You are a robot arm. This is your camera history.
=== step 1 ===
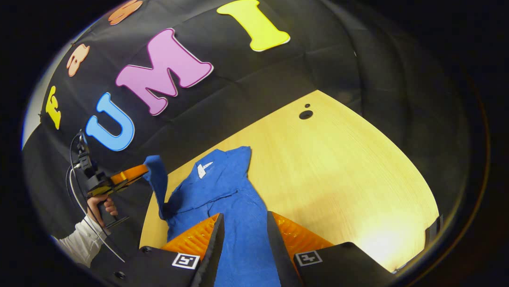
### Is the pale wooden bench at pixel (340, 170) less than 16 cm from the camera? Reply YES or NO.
NO.

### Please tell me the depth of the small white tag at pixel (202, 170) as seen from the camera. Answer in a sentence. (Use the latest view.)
It's about 62.1 cm away.

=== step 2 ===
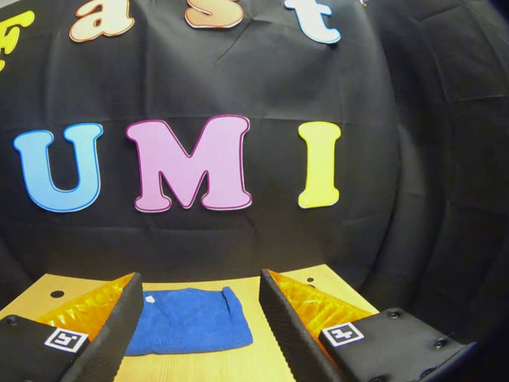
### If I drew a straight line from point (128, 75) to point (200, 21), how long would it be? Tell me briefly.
Close to 31.4 cm.

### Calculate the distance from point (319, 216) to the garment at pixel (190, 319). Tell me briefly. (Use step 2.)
Straight line: 57.2 cm.

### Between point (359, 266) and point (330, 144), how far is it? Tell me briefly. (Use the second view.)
Close to 65.1 cm.

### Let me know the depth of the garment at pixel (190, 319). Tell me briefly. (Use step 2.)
Looks like 57.8 cm.

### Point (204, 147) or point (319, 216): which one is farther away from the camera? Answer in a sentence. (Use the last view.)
Point (319, 216) is more distant.

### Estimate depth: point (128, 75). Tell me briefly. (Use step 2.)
56.6 cm.

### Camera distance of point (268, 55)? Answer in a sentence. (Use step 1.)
Its depth is about 47.8 cm.

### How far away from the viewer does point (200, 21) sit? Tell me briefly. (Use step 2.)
Somewhere near 58.4 cm.

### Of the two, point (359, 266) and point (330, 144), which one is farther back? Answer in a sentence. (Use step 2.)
It would be point (359, 266).

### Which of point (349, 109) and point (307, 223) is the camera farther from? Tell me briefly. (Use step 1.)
point (349, 109)

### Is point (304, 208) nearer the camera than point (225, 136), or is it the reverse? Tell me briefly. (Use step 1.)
Closer: point (304, 208)

